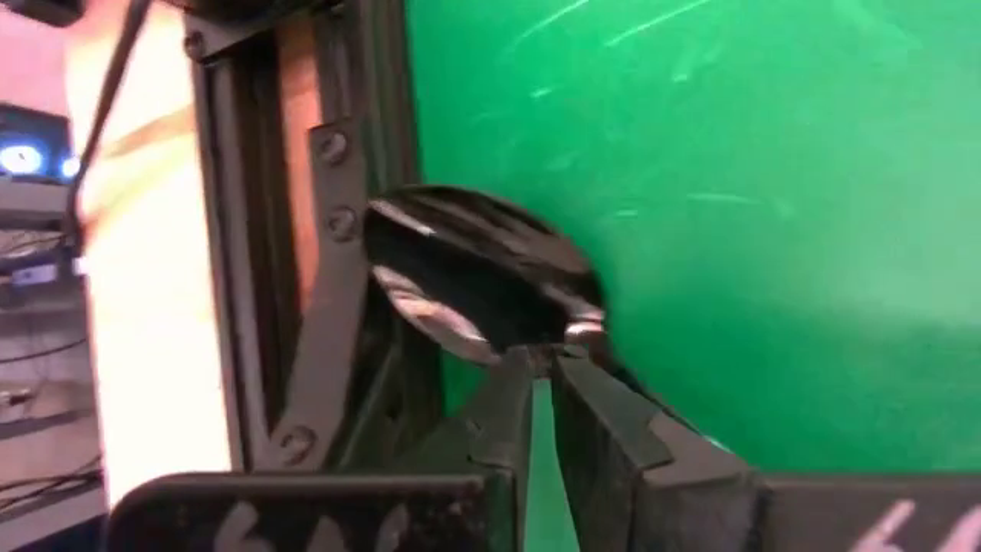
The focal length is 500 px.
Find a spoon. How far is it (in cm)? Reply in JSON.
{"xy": [477, 284], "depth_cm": 12.4}
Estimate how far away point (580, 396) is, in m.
0.079
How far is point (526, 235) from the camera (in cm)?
12.5
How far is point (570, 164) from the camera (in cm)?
13.2
